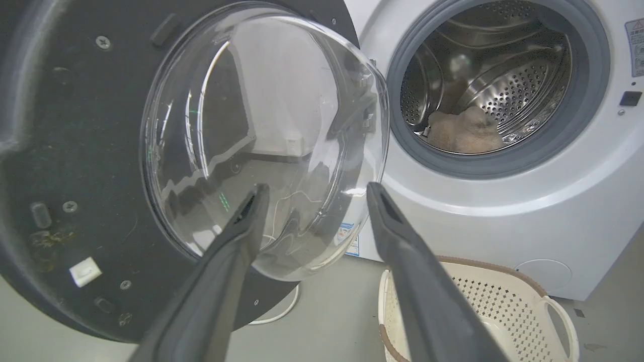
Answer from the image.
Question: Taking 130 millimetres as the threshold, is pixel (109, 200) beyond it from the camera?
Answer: Yes

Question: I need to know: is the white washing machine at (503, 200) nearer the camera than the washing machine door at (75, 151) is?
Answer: No

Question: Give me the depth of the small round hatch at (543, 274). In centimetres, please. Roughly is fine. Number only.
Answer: 53

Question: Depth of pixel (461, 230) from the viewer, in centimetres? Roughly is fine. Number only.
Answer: 55

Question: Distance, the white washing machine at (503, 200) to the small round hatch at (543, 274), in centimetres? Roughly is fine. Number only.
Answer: 21

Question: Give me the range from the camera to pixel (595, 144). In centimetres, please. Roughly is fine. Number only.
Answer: 39

